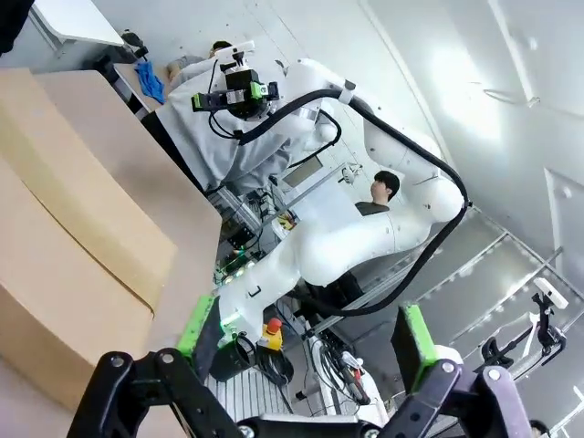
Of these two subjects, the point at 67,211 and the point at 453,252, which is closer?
the point at 67,211

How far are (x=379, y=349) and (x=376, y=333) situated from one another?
18.1 centimetres

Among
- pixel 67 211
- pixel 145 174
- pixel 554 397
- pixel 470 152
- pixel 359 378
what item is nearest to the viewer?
pixel 67 211

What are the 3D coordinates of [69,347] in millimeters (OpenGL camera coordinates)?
(-168, -93, -198)

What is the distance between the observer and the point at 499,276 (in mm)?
2810

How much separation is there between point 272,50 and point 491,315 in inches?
125.55

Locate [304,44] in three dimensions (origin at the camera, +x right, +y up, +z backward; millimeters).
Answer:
(109, 1688, -2811)

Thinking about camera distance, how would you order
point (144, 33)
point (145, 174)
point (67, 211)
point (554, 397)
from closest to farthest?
point (67, 211)
point (145, 174)
point (554, 397)
point (144, 33)

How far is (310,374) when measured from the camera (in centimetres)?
100.4

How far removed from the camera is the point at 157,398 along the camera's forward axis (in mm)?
88

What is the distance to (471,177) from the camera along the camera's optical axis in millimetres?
3343

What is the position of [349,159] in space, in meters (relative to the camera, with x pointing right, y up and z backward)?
(0.615, 0.704, -3.544)

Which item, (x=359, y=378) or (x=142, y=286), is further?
(x=359, y=378)

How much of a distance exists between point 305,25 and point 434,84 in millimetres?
1354

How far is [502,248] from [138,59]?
12.776ft

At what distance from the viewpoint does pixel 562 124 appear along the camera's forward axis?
5.113 feet

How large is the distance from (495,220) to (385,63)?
84.08 inches

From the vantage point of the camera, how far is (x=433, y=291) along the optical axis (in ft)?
10.147

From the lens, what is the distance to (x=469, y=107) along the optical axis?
2.527m

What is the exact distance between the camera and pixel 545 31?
119.0cm

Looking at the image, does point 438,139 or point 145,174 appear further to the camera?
point 438,139

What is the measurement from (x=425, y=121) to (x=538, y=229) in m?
1.678

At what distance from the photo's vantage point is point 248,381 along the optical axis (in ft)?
2.617
